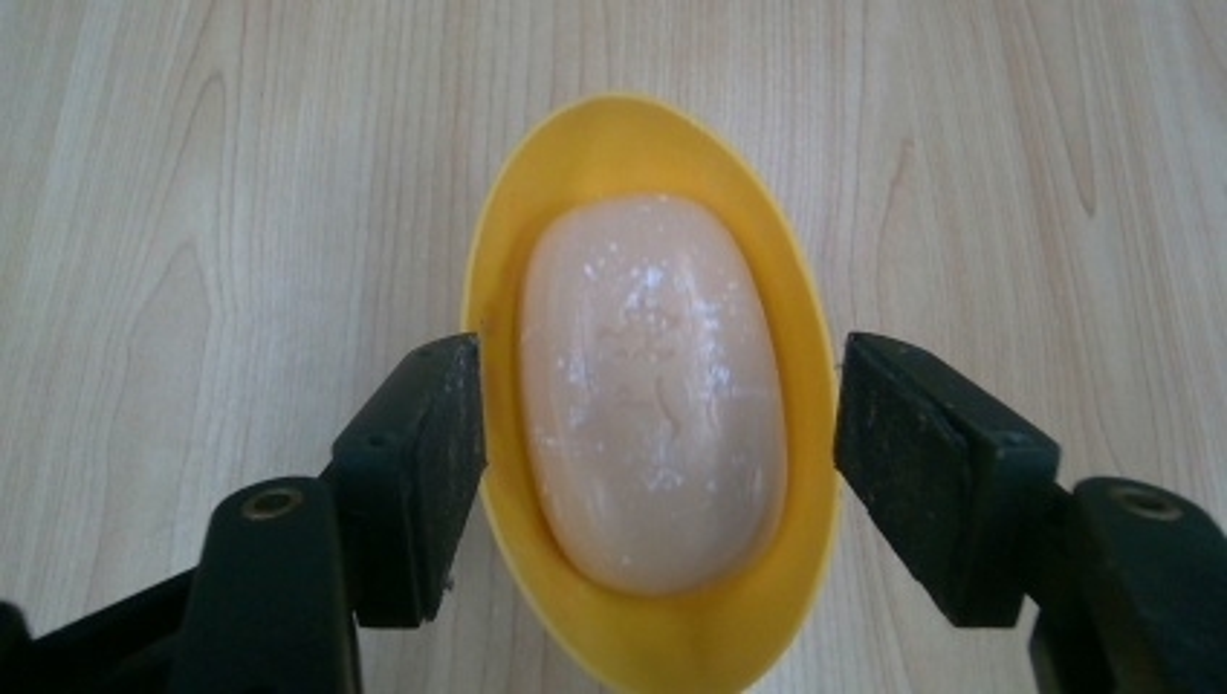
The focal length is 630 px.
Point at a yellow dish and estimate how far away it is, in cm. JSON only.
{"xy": [652, 637], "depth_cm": 12.5}
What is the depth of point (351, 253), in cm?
18.9
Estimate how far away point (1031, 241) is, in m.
0.194
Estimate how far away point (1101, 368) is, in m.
0.186
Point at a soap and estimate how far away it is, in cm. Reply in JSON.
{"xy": [655, 391], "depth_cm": 12.9}
